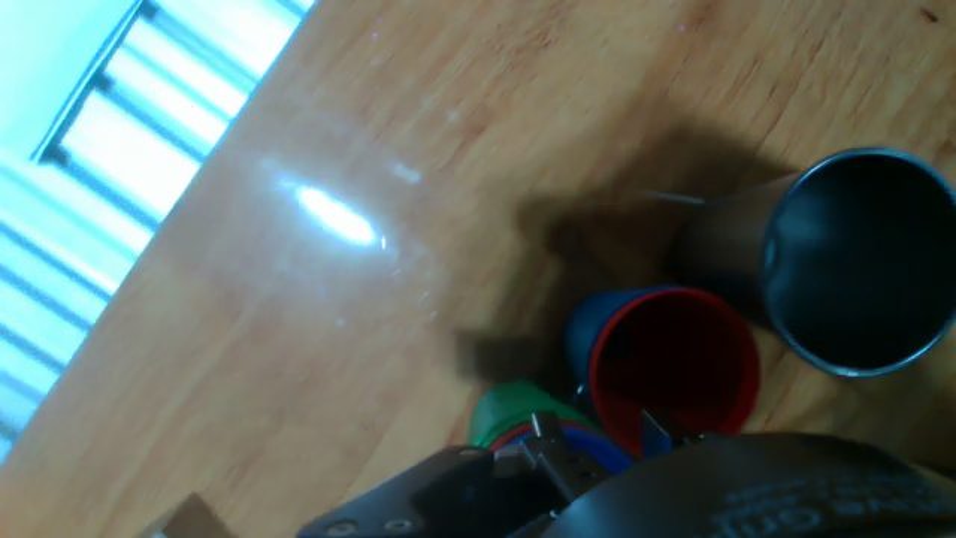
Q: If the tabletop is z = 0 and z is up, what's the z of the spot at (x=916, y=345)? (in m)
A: 0.128 m
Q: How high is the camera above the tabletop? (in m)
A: 0.386 m
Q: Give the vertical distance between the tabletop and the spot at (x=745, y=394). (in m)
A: 0.096 m
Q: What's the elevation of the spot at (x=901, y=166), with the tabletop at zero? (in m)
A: 0.122 m
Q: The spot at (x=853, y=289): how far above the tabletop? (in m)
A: 0.072 m
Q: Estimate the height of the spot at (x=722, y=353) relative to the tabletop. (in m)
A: 0.079 m
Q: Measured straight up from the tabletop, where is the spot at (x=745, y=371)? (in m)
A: 0.096 m
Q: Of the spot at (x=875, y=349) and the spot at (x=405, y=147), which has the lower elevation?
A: the spot at (x=405, y=147)
